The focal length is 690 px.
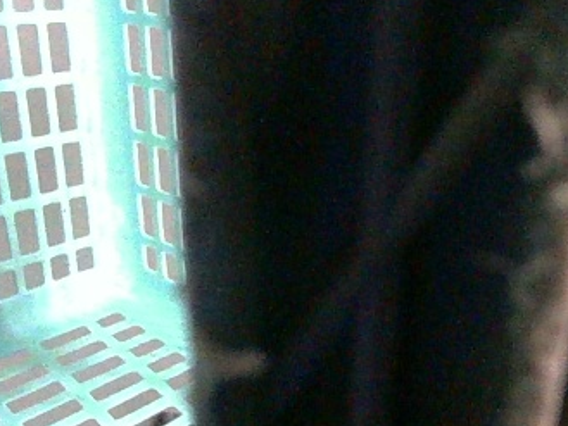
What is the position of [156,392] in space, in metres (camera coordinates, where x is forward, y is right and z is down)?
(0.304, -0.056, 0.079)

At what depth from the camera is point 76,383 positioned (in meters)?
0.308

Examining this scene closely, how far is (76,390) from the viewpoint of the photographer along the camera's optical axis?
305mm

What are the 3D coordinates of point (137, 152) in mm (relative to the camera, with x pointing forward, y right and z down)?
(337, -69, -28)

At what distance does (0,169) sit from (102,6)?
0.085 metres

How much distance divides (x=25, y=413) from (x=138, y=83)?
0.152 meters

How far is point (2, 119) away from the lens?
12.18 inches

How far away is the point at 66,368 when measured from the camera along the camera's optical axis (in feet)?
1.041

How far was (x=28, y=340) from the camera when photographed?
334 mm

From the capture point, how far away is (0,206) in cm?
31.8

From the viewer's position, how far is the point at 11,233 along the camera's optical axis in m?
0.325

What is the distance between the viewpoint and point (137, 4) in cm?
31.2

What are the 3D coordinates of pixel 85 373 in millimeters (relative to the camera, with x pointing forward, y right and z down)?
(314, -89, 72)

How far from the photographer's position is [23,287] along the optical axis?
335 mm
